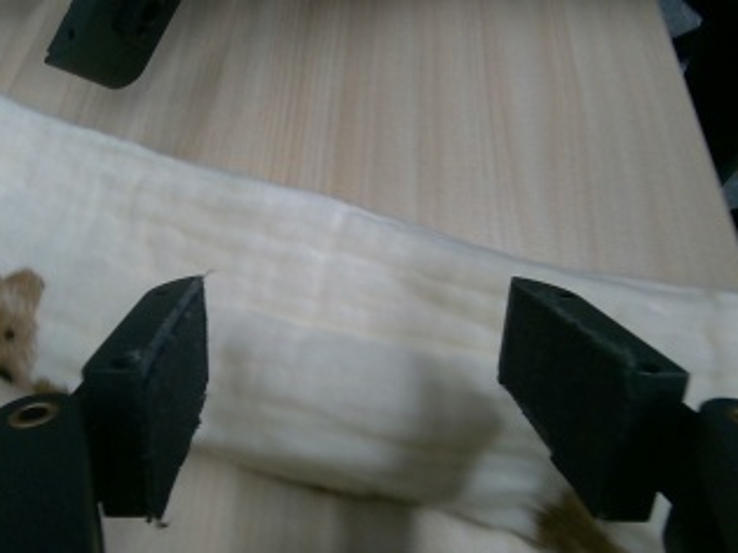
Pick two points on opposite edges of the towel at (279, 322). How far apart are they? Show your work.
Physical span: about 8.2 cm
Opposite edges: (240, 463), (315, 194)
Apparent span = sqrt((315 - 240)^2 + (463 - 194)^2) = 279 px
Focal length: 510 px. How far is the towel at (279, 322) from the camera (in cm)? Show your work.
Distance = focal length * physical span / apparent span = 510 * 8.2 / 279 = 15.0 cm
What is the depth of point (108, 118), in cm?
17.4
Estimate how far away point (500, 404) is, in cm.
13.5
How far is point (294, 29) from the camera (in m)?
0.198
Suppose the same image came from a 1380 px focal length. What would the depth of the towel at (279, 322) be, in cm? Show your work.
Distance = focal length * physical span / apparent span = 1380 * 8.2 / 279 = 40.6 cm
